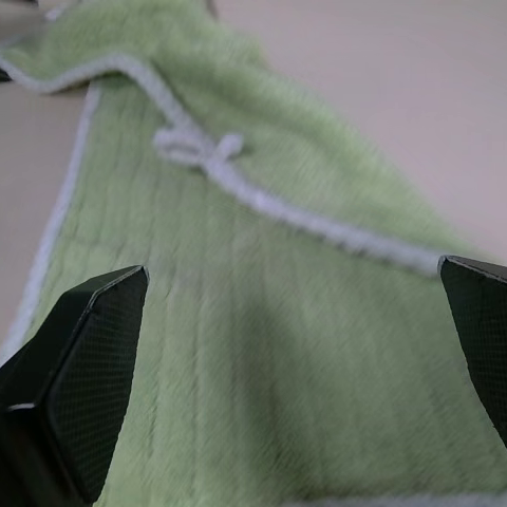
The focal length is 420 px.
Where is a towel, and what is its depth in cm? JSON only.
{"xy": [302, 372], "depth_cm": 14.0}
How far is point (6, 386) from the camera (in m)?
0.057
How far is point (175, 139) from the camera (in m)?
0.220
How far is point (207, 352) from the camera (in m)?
0.148
